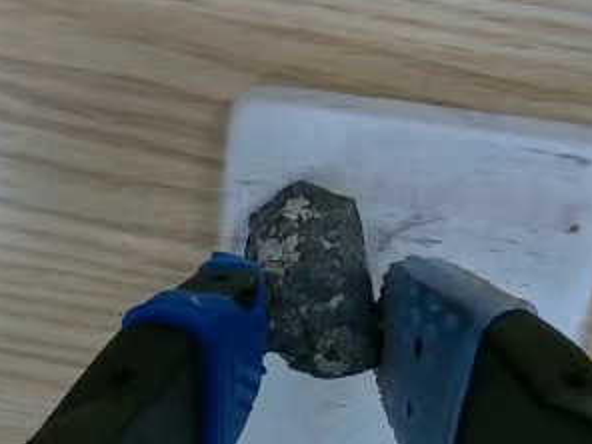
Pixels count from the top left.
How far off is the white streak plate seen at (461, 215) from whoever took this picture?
12.3 centimeters
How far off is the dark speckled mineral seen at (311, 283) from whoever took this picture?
13.8 centimeters
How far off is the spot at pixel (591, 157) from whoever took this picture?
12.0 centimeters
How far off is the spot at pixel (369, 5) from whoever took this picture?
12.6 centimeters
